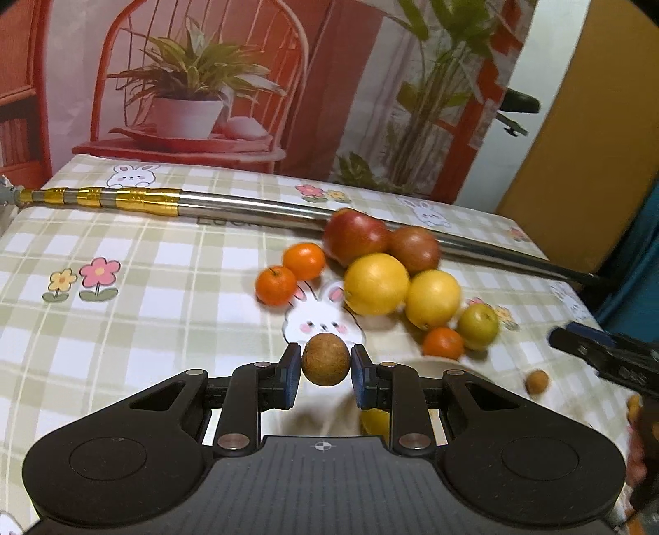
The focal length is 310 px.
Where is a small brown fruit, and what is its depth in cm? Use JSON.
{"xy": [325, 357], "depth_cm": 13.9}
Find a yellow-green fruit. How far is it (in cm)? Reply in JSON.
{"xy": [433, 298], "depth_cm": 26.2}
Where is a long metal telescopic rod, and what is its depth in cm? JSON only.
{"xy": [170, 203], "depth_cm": 29.5}
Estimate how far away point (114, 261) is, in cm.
24.0
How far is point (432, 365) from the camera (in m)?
0.23
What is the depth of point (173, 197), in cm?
29.5
